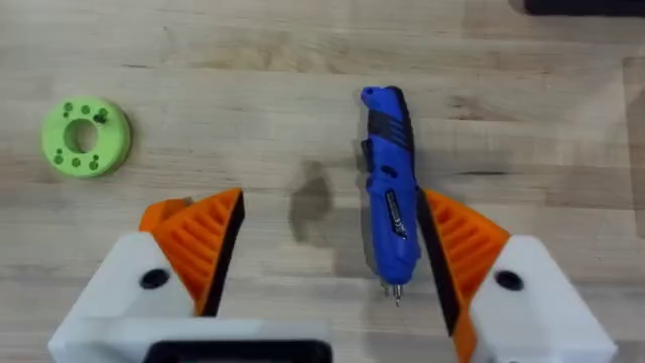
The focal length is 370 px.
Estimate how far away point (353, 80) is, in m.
0.419
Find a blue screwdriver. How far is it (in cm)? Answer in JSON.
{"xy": [388, 144], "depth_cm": 38.1}
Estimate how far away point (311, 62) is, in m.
0.420
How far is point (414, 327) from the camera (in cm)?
41.3
